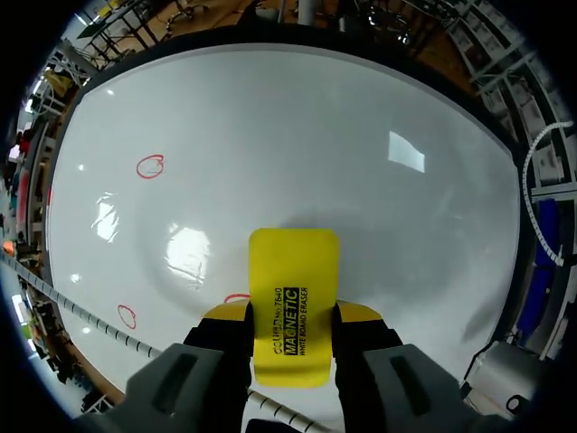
range to pixel x=172, y=108 (cm) ... 14
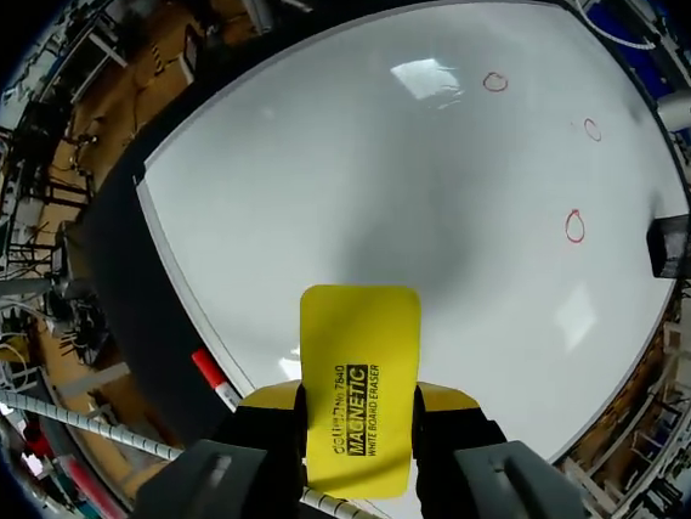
range to the eraser located at x=360, y=391 (cm) ... 9
